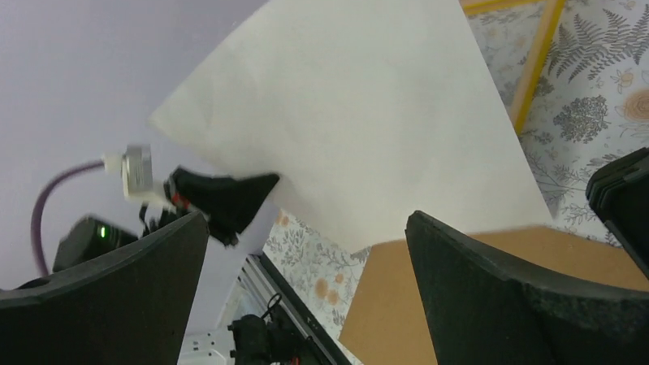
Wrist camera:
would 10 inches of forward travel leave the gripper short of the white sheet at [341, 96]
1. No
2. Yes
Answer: 1
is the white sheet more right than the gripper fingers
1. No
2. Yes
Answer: 2
